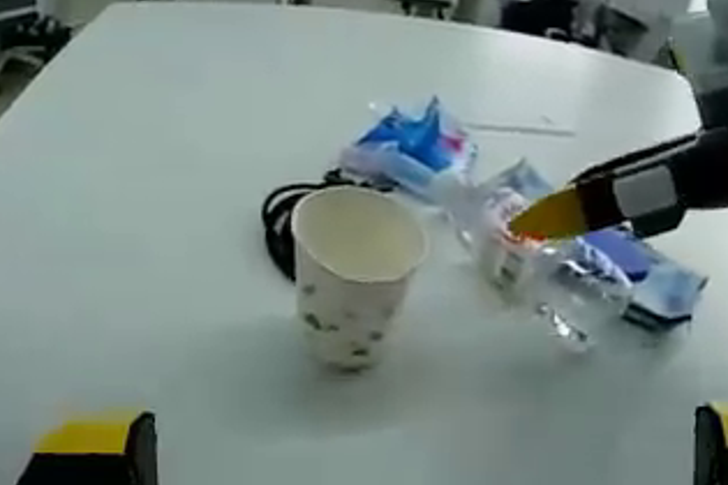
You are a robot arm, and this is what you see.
Input: A person faces the camera. To push the blue tissue pack toward the blue packet at pixel <648, 282>, which way should they slide it, their left or right?
A) left
B) right
Output: A
Input: To drag a selection box from the center of the blue tissue pack to the center of the blue packet at pixel <648, 282> in top-origin pixel coordinates, would the y displacement be positive or negative?
A) positive
B) negative
Output: A
Input: If this photo were rotated 90 degrees counterclockwise, would the blue packet at pixel <648, 282> be below or above the white paper cup?
A) below
B) above
Output: B
Input: If a cord tied at the lens exactly reached the white paper cup, would it be too short for the blue packet at pixel <648, 282>?
A) yes
B) no
Output: A
